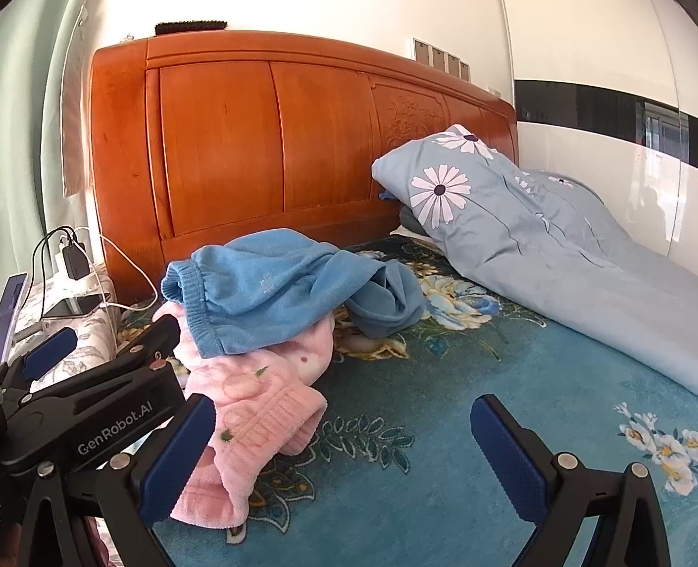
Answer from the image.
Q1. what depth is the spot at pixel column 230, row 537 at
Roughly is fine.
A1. about 0.17 m

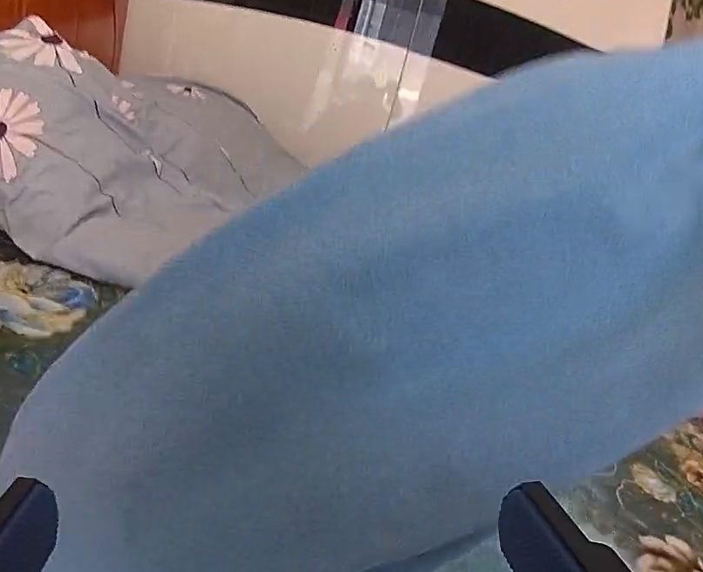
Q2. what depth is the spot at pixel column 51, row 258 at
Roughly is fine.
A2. about 0.68 m

